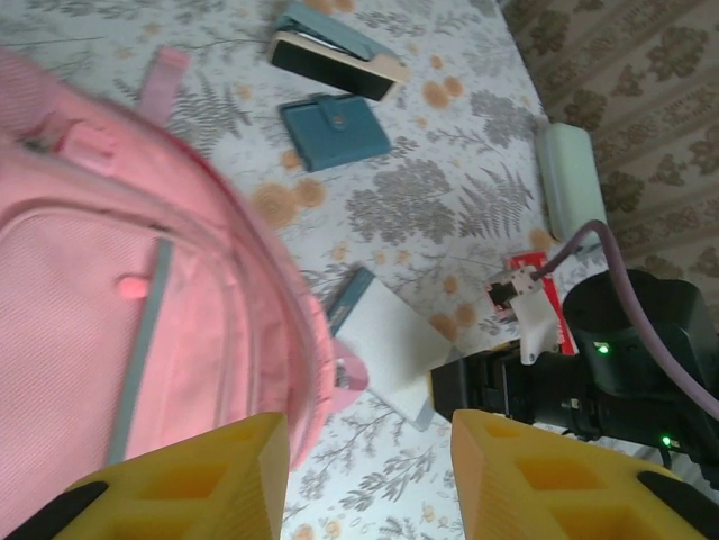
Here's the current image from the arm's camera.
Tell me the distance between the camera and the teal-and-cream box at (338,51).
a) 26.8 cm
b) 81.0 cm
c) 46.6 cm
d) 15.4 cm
c
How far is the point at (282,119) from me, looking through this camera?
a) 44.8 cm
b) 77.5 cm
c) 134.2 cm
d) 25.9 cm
a
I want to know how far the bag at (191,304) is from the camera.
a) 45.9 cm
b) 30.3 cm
b
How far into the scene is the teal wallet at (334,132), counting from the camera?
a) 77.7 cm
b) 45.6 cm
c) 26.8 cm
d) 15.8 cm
b
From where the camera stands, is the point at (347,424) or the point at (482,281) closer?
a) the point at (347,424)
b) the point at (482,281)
a
